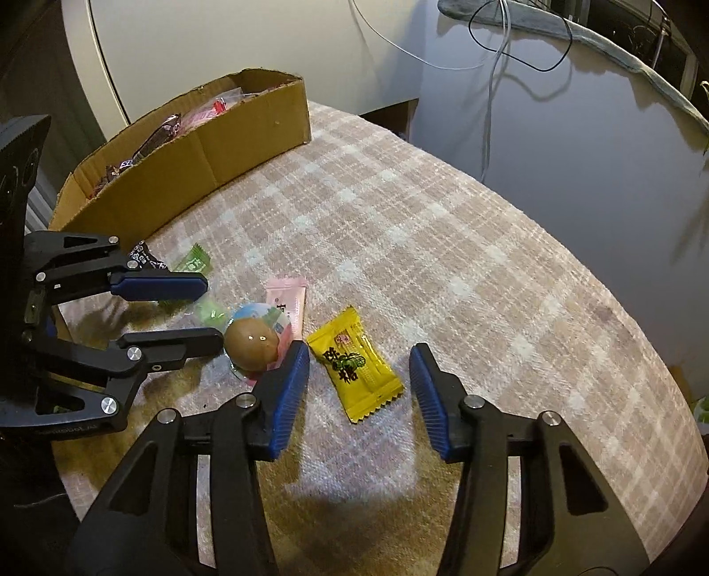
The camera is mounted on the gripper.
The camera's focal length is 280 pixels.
**Suppose the yellow packet at column 365, row 383 is dragged straight away from the round sweet. Which way does it move in the camera's view, left or right? Return JSON.**
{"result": "right"}

**In pixel coordinates, is x of the yellow packet at column 365, row 383 minus x of the round sweet positive or negative? Return JSON.**
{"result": "positive"}

